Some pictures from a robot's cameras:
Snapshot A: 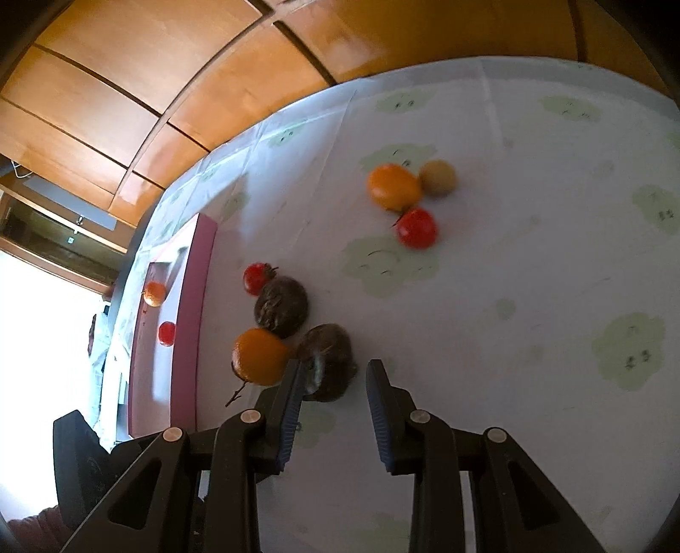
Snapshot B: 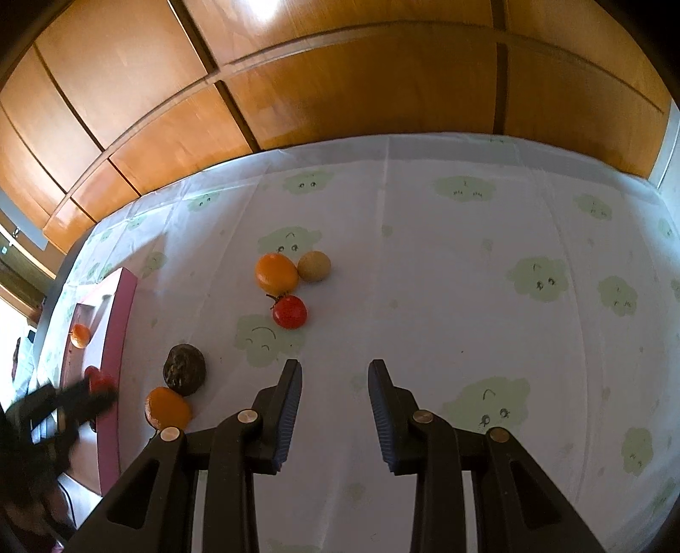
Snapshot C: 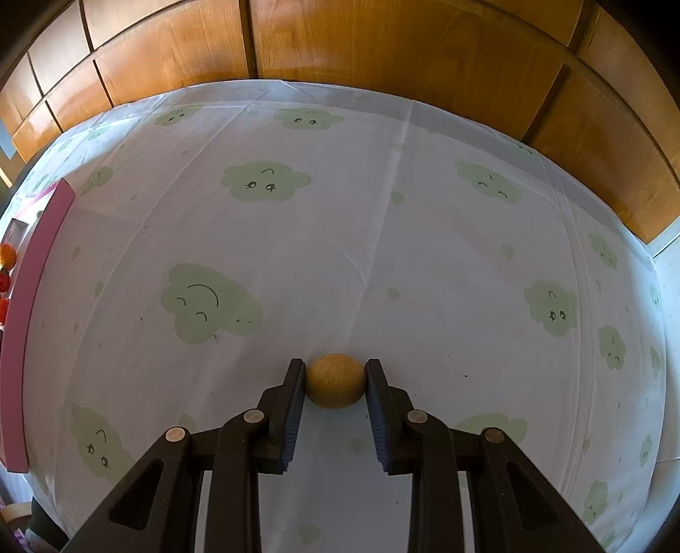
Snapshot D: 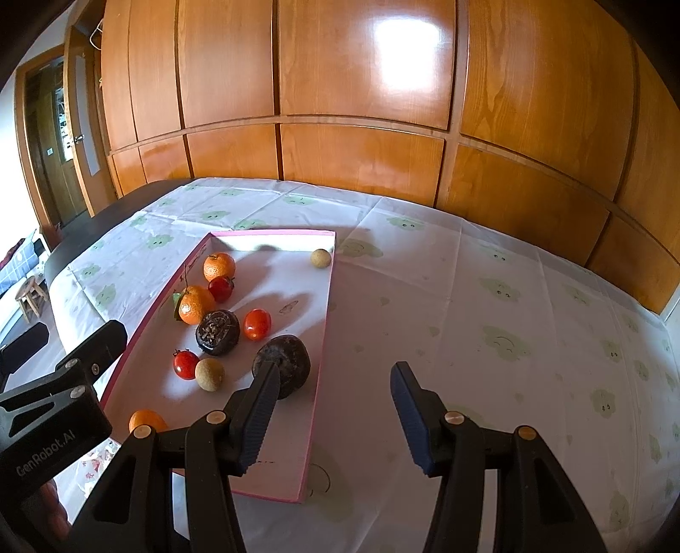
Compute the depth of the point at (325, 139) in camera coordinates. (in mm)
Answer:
480 millimeters
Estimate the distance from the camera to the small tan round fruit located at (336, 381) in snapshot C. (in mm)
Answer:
105 millimeters
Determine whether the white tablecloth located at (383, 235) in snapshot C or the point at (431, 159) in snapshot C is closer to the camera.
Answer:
the white tablecloth located at (383, 235) in snapshot C
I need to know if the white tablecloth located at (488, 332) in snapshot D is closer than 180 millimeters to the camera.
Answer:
no
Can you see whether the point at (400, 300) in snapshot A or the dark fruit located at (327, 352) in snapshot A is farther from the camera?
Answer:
the point at (400, 300) in snapshot A
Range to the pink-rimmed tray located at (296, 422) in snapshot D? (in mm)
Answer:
182 millimeters
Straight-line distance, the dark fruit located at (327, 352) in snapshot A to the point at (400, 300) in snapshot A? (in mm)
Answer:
56 millimeters
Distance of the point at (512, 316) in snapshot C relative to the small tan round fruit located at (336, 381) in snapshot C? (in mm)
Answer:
121 millimeters
